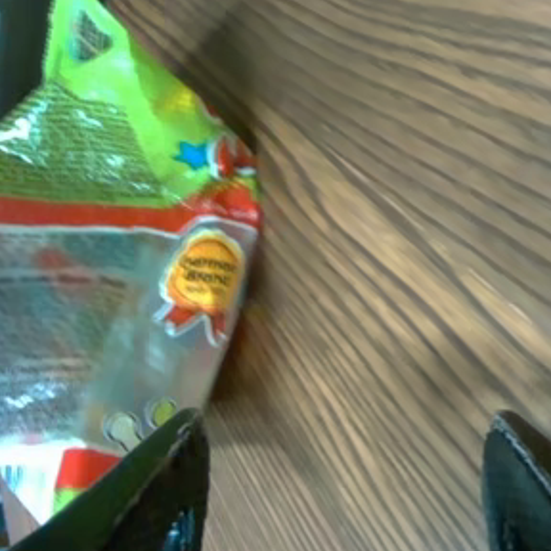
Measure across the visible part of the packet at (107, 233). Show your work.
True span ≈ 10.7 cm
Endpoints: (15, 492), (166, 71)
Span in pixels = √((166 − 15)² + (492 − 71)²) = 447 px
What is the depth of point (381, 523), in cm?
14.1
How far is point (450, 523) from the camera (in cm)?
12.6
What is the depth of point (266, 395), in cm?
17.9
